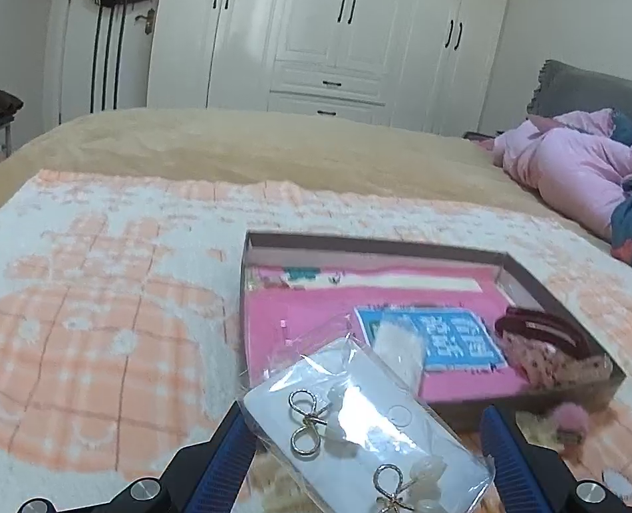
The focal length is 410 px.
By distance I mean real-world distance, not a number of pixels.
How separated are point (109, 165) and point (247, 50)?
2.028 metres

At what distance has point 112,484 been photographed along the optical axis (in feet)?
0.565

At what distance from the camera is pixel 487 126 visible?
276.9 cm

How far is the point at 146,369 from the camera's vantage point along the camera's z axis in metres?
0.255

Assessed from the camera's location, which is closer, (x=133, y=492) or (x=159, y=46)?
(x=133, y=492)

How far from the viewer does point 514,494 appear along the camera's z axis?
74mm

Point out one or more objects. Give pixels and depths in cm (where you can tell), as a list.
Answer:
- blue card (432, 337)
- open brown box (367, 242): 42.3 cm
- clear packet (367, 452)

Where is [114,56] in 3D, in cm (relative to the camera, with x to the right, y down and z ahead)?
(-154.8, -154.4, 256.5)

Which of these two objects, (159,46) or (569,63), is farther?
(159,46)

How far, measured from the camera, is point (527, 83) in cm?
231.6

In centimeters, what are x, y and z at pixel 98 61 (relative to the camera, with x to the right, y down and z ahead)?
(-167.3, -151.8, 255.1)

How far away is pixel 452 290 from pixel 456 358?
0.402 feet

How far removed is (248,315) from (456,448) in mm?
237

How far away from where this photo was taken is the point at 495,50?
8.519ft

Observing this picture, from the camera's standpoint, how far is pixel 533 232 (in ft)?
2.222

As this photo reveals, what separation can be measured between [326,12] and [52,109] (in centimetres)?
218.5

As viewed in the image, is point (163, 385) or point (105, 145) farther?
point (105, 145)

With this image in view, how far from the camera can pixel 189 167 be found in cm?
70.7
